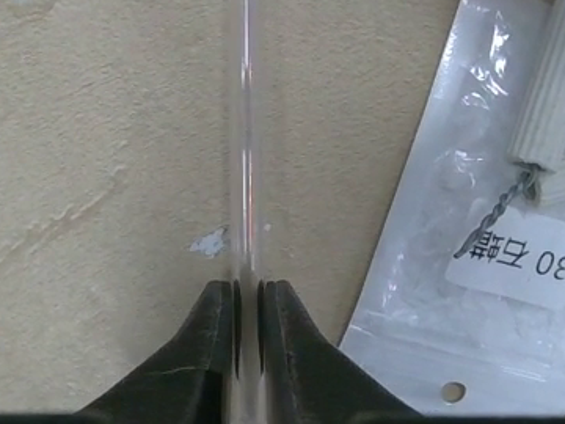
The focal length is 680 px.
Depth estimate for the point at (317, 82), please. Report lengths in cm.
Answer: 14.5 cm
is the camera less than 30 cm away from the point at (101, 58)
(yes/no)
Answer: yes
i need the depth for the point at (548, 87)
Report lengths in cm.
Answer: 13.6 cm
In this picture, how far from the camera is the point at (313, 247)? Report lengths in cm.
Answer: 15.2 cm
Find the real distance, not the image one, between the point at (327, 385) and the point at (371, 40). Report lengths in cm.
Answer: 8.2 cm
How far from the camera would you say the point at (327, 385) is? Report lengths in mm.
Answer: 88 mm
